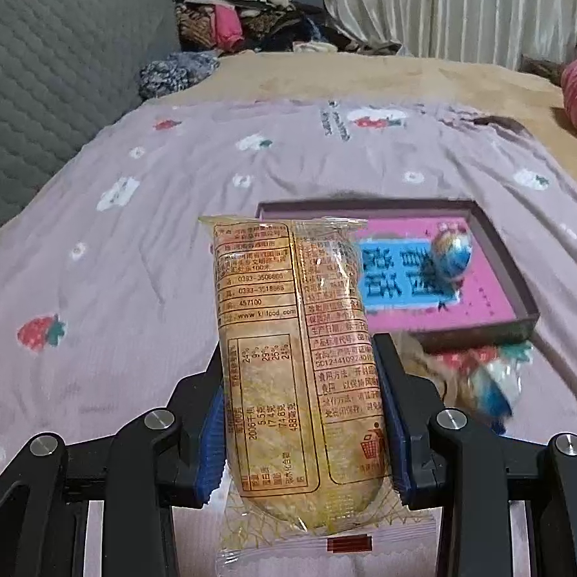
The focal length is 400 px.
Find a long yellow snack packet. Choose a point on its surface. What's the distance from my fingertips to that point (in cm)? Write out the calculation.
Where the fingertips would meet: at (308, 343), depth: about 13.1 cm
Long yellow snack packet: at (297, 347), depth: about 9.6 cm
Ahead = object depth - fingertip depth = 9.6 - 13.1 = -3.5 cm
Right of the fingertips: about -0.3 cm
Down from the fingertips: about -0.8 cm
Total distance = sqrt(ahead^2 + right^2 + down^2) = sqrt((-3.5)^2 + (-0.3)^2 + (-0.8)^2) = 3.6 cm
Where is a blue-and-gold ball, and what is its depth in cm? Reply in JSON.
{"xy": [452, 253], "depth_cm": 41.2}
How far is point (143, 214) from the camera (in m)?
0.544
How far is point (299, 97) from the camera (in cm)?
102.1
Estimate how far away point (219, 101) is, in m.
0.941
